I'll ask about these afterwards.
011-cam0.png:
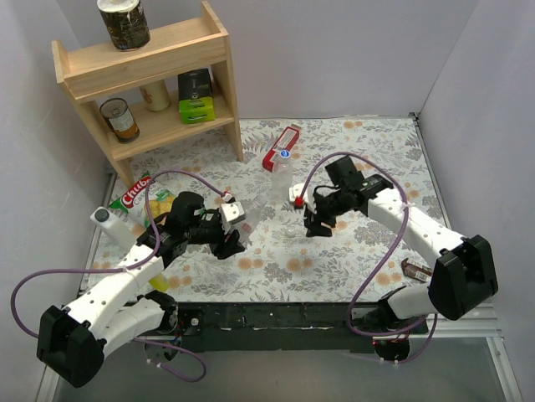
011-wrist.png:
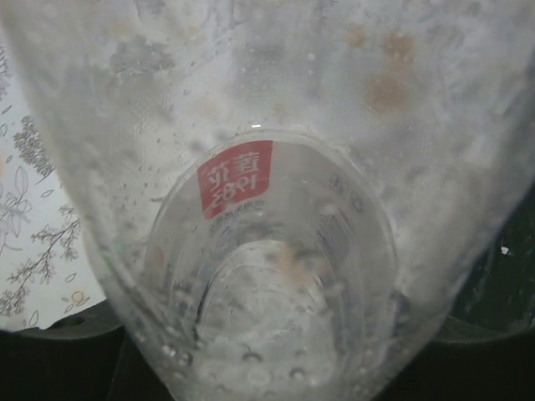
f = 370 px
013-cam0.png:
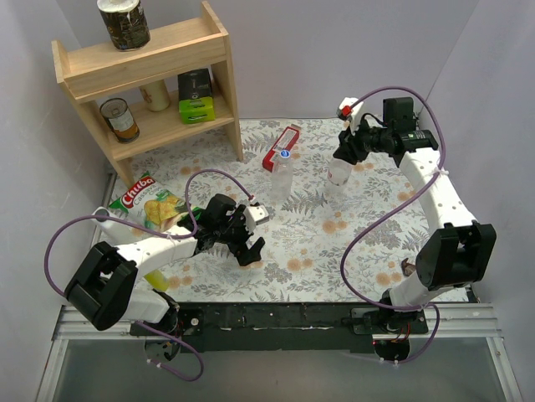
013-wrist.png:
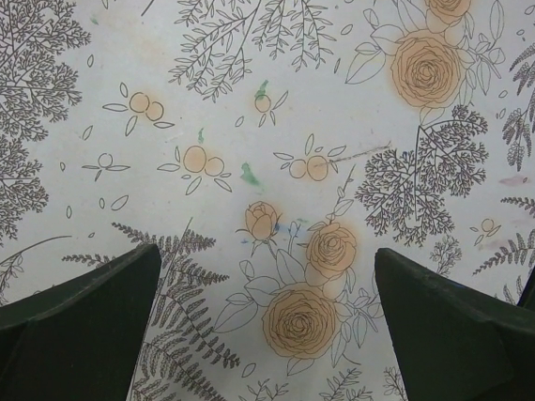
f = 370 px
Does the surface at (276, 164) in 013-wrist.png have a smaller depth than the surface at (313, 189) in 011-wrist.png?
yes

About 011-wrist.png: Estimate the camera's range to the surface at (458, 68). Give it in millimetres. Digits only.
303

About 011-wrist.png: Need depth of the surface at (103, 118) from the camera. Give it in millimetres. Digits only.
272

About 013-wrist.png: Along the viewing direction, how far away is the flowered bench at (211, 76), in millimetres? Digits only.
178

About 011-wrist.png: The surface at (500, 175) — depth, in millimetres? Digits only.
294

